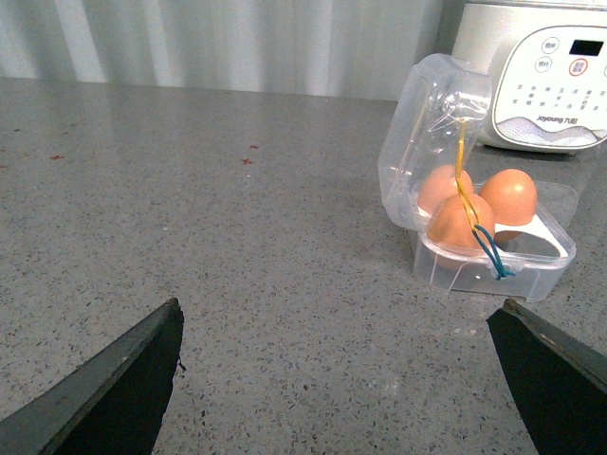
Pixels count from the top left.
Is it the case that the point at (327, 318) lies farther from the camera than the point at (17, 146)? No.
Any box in view? Yes.
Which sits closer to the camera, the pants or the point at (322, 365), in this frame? I don't see any pants in this image.
